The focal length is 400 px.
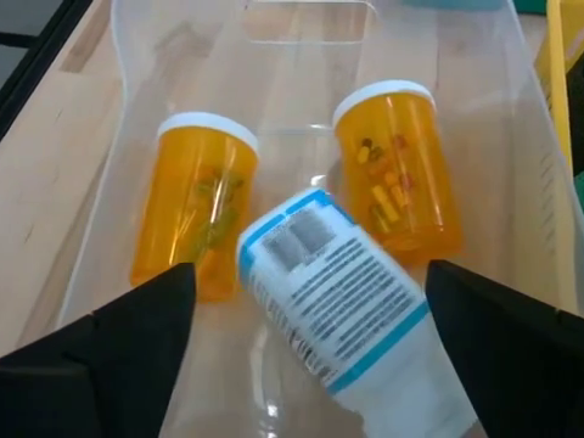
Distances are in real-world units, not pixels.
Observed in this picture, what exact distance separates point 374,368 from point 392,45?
0.657 ft

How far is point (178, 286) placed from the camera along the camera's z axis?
0.089m

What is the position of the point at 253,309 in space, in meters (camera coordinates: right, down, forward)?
(-0.016, 0.039, 0.169)

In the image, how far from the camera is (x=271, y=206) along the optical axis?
0.631 feet

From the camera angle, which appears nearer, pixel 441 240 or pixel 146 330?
pixel 146 330

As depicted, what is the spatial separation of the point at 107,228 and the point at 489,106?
0.690 ft

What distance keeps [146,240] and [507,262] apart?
0.154 metres

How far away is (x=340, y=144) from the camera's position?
17.9cm

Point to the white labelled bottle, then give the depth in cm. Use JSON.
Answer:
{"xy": [333, 292], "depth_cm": 11.9}

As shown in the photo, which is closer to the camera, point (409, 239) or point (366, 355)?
point (366, 355)

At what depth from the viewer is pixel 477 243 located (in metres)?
0.181

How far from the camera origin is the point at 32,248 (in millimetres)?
188

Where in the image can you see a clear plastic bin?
(104, 183)

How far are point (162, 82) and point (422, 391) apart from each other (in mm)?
210

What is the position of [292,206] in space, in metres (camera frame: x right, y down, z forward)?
(0.000, -0.004, 0.131)

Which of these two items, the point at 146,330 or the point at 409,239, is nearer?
the point at 146,330

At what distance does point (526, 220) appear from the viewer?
0.187 metres

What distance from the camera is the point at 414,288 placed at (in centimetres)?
11.9

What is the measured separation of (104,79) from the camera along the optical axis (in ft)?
0.771
